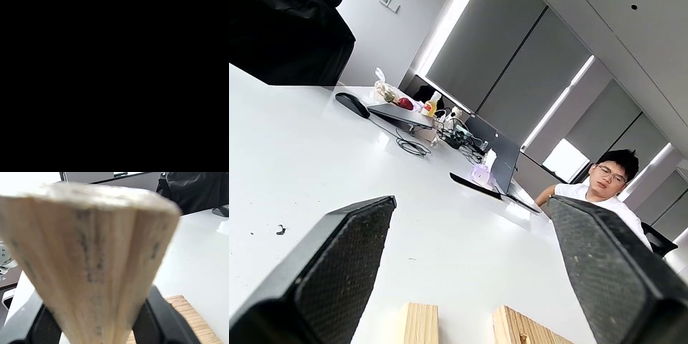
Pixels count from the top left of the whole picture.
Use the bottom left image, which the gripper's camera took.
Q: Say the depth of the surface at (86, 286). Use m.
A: 0.051
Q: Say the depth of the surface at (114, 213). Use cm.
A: 4.1
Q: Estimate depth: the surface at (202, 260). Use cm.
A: 44.4
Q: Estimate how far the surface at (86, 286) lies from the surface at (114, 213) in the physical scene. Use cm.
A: 2.8
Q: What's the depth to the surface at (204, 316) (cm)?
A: 27.9
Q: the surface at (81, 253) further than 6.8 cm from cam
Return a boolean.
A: False
